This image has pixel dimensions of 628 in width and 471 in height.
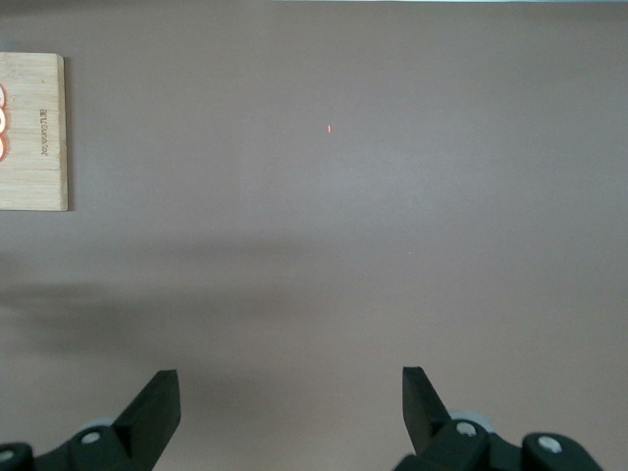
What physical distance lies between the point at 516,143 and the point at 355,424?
1.703ft

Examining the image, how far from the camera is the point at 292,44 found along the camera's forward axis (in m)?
0.58

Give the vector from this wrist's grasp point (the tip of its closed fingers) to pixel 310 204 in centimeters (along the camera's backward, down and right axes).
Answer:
(-43.5, -11.1, 0.2)

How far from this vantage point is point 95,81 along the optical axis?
58.9 centimetres

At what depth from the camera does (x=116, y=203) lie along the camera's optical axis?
1.983ft

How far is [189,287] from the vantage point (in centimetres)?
61.3

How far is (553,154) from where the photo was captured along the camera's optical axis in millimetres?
585

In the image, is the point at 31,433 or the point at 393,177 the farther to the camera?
the point at 31,433

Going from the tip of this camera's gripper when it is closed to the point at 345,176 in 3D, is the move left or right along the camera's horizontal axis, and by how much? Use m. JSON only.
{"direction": "right", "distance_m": 0.057}

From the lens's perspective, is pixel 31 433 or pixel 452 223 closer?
pixel 452 223

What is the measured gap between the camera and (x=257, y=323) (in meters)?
0.62

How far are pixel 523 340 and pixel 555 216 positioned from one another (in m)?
0.21

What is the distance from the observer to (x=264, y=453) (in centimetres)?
63.3

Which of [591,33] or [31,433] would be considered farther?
[31,433]

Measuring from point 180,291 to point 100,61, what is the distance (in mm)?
382

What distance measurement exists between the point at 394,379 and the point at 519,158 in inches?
15.85

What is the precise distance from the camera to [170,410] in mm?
142

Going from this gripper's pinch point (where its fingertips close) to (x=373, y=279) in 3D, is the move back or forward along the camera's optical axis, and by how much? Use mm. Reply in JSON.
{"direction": "forward", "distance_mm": 442}

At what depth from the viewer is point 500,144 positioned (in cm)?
58.5

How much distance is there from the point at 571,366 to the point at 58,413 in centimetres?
85.6

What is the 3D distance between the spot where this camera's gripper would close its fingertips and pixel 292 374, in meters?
0.49

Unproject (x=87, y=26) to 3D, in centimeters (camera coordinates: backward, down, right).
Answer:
(-58.3, -32.6, -35.5)

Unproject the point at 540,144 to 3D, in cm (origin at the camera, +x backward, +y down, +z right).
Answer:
(-58.4, -14.3, 34.7)

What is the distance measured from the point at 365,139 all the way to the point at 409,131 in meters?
0.07

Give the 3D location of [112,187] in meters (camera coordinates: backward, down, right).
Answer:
(-0.602, -0.078, -0.326)
